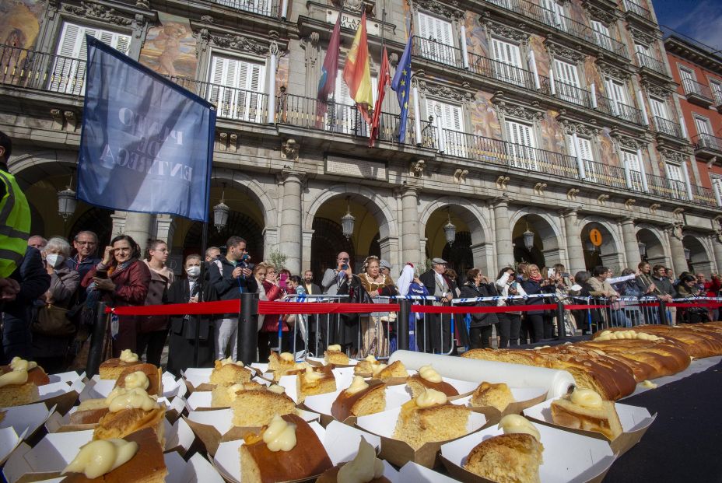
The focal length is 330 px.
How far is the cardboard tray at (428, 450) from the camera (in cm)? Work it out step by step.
Opposite edges: (355, 422), (486, 426)
Actual span ≈ 33.1 cm
Apparent span = √((486 − 355)² + (426 − 422)²) = 131 px
Distance = focal length × actual span / apparent span = 330 × 33.1 / 131 = 83.4 cm
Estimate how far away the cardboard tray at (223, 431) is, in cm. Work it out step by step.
Opposite edges: (205, 449), (315, 413)
Actual span ≈ 31.4 cm
Apparent span = √((315 − 205)² + (449 − 413)²) = 116 px
Distance = focal length × actual span / apparent span = 330 × 31.4 / 116 = 89.3 cm
